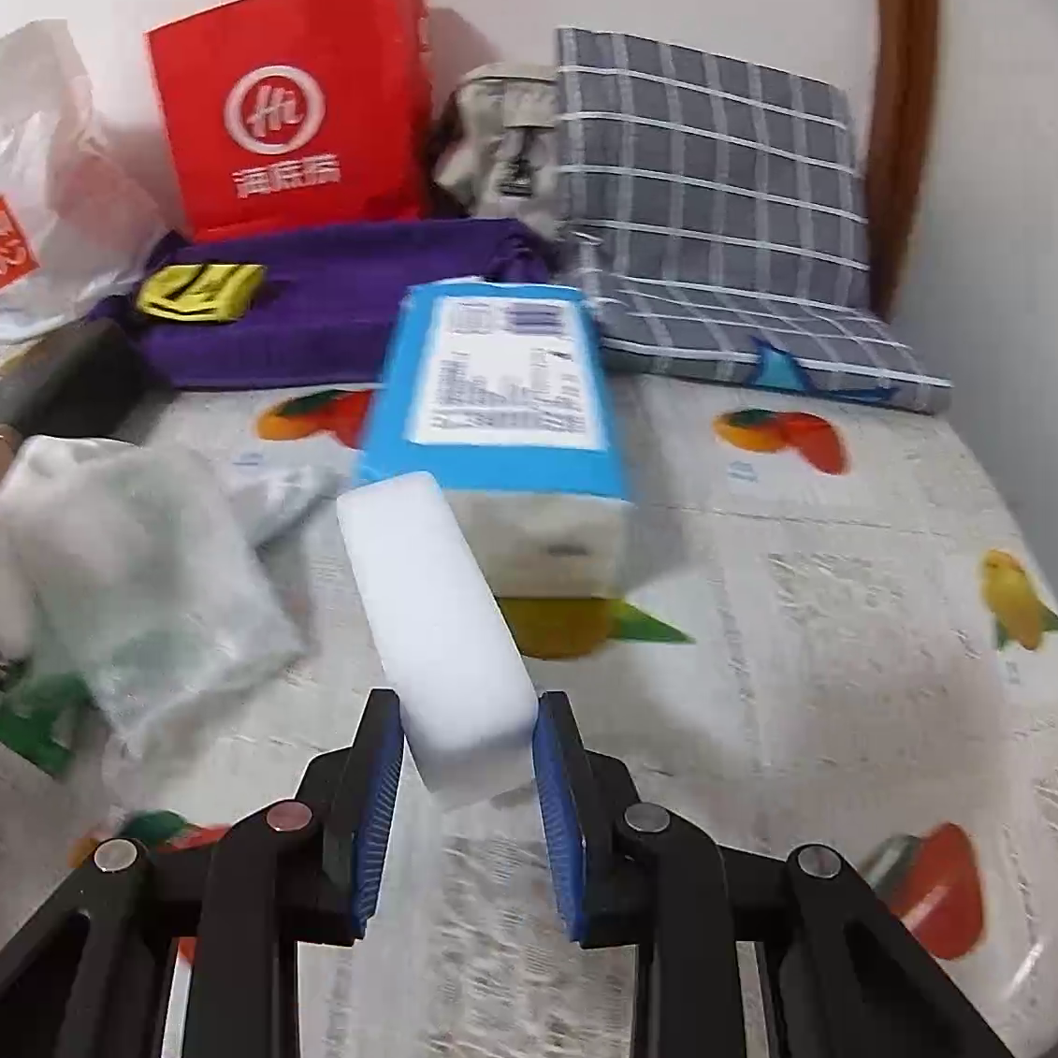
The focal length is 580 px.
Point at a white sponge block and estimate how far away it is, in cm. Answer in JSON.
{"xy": [443, 641], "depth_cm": 12.2}
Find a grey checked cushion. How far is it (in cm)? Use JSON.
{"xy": [708, 176], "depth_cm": 33.6}
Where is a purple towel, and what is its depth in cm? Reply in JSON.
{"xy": [318, 324], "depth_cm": 30.0}
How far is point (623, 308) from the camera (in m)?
0.318
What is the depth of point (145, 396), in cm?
33.5
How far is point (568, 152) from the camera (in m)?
0.330
